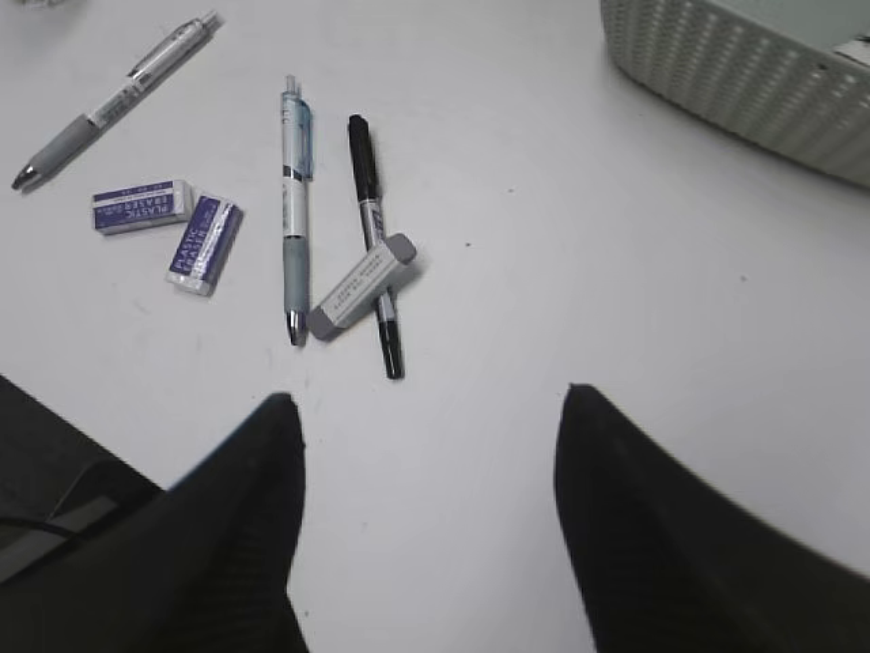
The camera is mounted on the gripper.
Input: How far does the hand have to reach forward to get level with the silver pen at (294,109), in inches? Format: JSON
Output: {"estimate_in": 10.1}
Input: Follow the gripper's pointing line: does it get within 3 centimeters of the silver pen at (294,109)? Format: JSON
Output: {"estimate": false}
